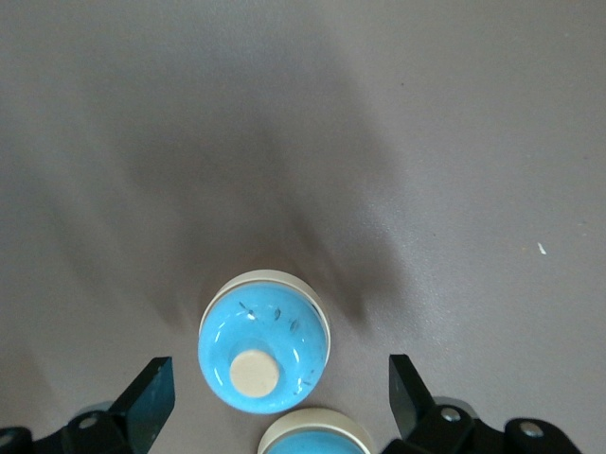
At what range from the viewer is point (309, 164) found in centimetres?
17.5

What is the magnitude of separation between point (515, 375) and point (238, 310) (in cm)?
14.4

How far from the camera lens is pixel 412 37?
16.6cm

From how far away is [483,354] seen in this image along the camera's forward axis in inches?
7.21

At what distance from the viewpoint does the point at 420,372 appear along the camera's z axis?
186 mm

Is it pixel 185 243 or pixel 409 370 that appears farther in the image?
pixel 185 243

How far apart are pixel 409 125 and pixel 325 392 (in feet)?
0.46

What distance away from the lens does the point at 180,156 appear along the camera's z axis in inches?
6.95

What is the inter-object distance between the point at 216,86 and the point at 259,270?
0.09 m

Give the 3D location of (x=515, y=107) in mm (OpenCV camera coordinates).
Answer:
(97, -56, 168)

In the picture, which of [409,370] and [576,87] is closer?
[409,370]

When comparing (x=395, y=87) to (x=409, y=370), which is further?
(x=395, y=87)

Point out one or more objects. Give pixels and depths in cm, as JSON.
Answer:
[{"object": "blue bell", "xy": [264, 342], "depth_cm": 14.6}]

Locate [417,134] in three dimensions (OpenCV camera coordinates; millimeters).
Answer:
(52, -44, 172)

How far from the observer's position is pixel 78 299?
0.19m

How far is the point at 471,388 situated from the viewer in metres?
0.18

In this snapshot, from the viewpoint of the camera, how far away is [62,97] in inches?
6.89

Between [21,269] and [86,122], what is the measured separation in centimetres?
8.3
